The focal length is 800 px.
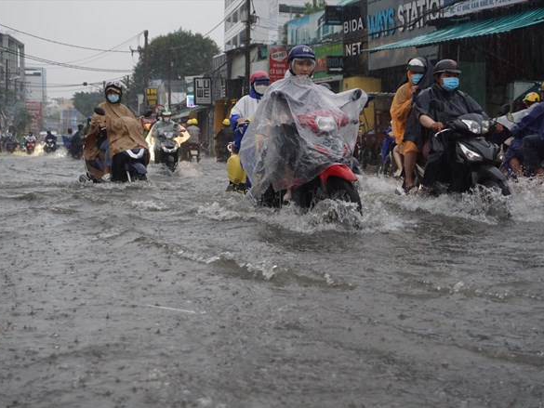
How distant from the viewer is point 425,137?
28.9 feet

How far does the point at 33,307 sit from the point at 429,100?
5353 mm

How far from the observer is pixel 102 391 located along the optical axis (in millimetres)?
2709

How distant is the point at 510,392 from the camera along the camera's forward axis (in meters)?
2.74

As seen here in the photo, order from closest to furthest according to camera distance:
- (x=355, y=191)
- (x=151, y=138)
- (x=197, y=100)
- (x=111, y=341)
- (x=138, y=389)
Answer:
(x=138, y=389) → (x=111, y=341) → (x=355, y=191) → (x=151, y=138) → (x=197, y=100)

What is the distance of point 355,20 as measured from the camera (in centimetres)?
2728

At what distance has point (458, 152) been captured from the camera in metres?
7.56

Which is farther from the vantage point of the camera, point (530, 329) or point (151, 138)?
point (151, 138)

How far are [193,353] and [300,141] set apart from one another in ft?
12.5

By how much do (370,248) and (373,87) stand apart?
67.7 ft

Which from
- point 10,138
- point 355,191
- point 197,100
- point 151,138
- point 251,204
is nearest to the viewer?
point 355,191

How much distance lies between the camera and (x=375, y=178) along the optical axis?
13.7 m

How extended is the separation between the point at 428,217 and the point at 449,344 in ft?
14.4

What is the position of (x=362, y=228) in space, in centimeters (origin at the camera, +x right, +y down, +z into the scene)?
(73, 20, 653)

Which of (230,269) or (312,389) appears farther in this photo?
(230,269)

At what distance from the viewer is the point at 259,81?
9.01m

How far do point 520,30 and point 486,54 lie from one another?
2.78 metres

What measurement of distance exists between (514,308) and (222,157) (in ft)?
78.1

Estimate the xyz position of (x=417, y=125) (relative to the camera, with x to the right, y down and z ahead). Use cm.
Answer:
(161, -87, 885)

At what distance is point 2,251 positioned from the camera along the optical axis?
5.78 m

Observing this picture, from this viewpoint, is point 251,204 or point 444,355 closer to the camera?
point 444,355

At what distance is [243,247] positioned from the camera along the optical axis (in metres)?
5.71

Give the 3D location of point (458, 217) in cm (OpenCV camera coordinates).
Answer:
(176, 12, 755)
